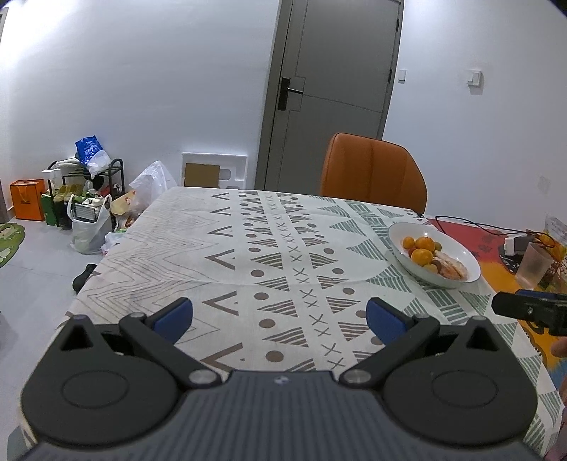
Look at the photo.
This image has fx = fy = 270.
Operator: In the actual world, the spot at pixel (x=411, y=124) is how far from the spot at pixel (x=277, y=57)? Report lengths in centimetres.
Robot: 97.5
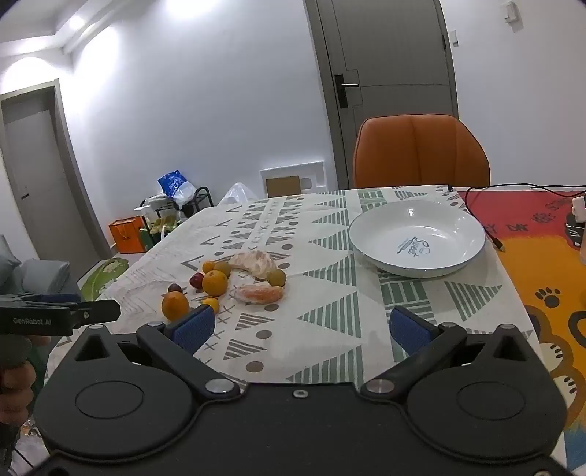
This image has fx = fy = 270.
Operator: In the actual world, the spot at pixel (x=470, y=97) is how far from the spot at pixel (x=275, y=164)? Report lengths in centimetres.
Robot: 138.9
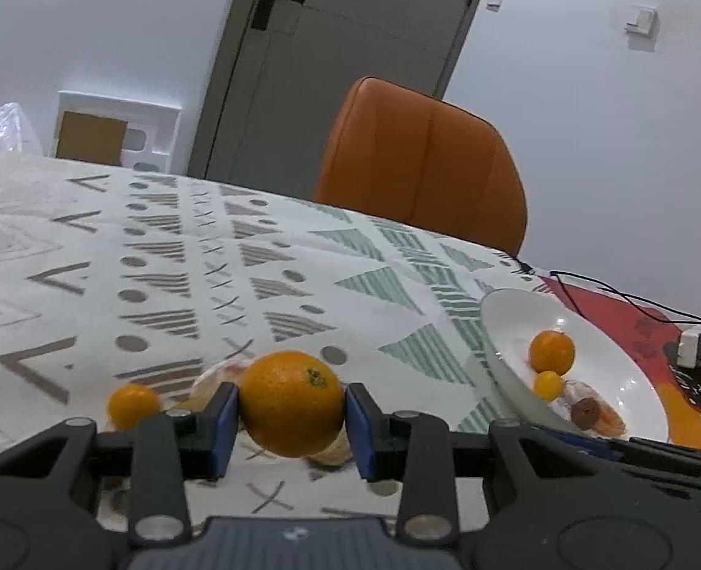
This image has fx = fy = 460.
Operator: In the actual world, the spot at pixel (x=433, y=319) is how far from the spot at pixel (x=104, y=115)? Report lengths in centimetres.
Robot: 147.8
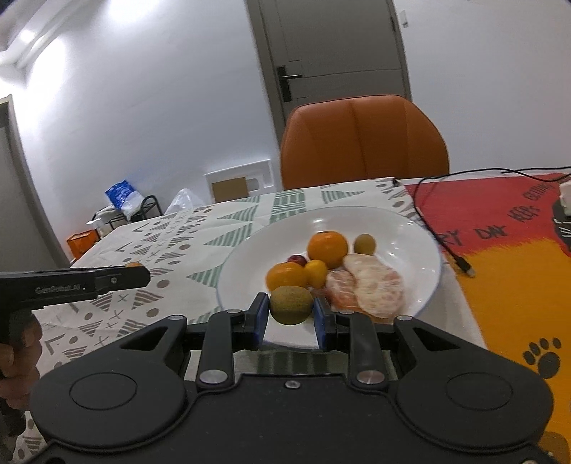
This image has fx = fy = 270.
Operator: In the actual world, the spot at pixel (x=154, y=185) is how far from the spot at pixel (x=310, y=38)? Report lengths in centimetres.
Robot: 150.5
